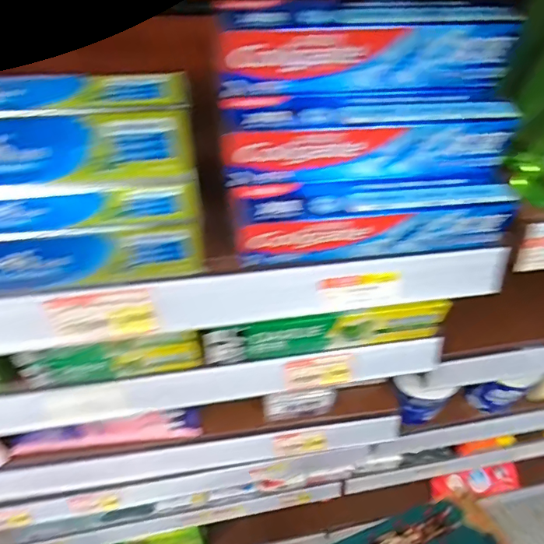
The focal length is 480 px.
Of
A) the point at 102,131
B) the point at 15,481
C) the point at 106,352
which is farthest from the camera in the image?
the point at 15,481

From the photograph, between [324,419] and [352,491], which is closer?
[324,419]

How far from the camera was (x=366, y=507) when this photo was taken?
1.395 m

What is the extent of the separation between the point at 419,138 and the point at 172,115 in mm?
167

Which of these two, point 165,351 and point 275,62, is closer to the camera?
point 275,62

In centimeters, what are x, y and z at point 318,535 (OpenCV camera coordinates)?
(13.2, 74.5, 132.4)

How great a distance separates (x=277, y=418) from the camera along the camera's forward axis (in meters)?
0.605

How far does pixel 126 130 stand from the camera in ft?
0.967

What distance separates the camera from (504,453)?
3.709 ft

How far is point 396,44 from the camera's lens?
0.319 meters

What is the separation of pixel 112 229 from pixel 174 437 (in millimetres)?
377

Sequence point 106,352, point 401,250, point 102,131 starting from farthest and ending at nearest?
point 106,352 → point 401,250 → point 102,131

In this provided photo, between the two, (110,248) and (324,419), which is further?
(324,419)

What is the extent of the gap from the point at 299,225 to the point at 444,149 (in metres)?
0.120

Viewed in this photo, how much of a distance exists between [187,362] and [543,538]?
1.649 metres

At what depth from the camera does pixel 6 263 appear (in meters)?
0.310

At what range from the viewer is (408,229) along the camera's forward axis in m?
0.351

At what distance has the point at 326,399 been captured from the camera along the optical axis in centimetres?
59.7

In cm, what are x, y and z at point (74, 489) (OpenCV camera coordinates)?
(-28.2, 31.2, 67.8)

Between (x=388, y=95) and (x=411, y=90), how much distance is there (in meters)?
0.017

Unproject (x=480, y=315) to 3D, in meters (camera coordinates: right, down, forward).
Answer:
(0.475, 0.099, 1.069)

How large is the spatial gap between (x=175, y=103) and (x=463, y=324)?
98.3 centimetres

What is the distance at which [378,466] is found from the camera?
104.8cm
